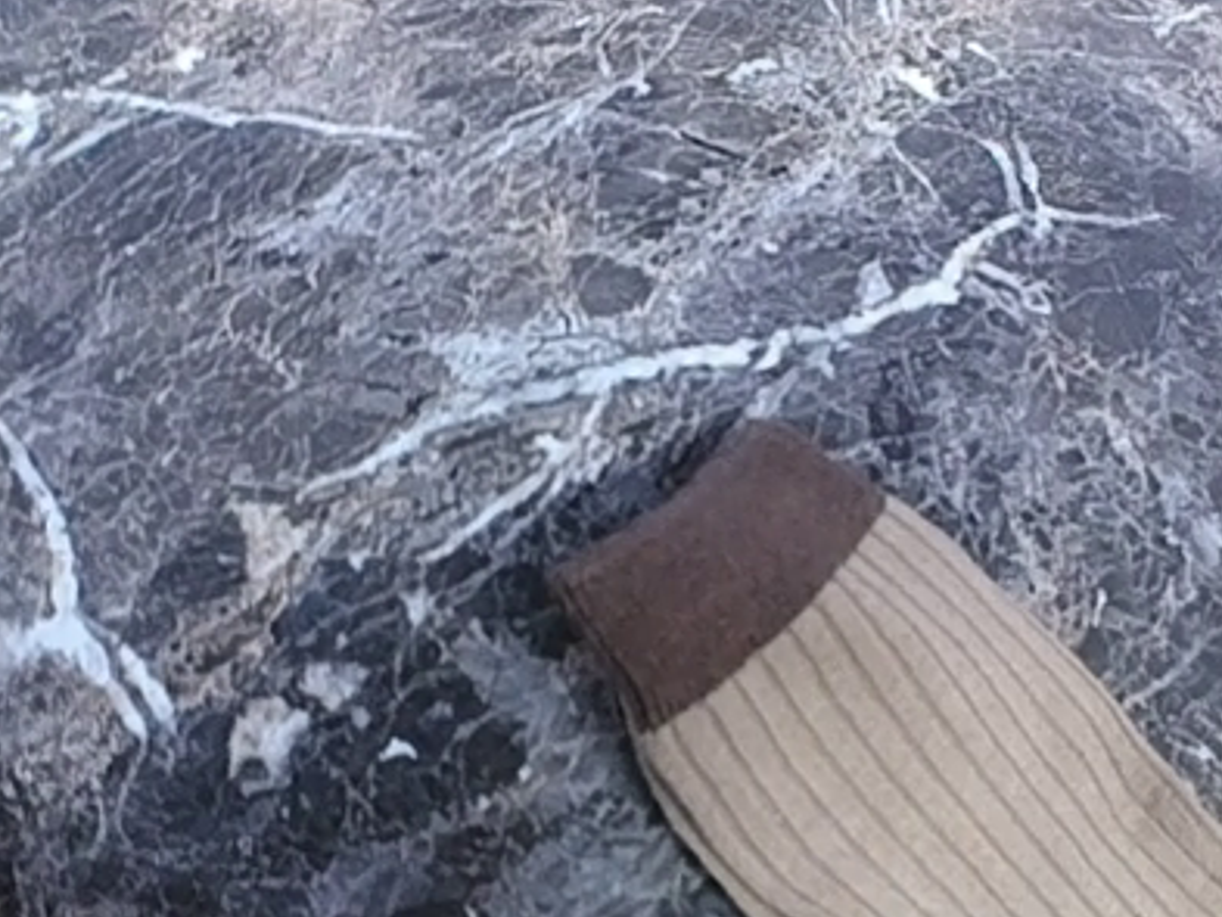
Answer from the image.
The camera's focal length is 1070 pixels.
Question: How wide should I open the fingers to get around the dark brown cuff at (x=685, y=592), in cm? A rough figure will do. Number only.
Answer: 3

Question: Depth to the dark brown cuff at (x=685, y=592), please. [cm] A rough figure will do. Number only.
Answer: 17

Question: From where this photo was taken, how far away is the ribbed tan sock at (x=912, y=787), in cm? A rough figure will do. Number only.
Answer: 18

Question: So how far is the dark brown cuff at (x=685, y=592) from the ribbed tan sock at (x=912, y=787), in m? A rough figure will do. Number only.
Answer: 0.05

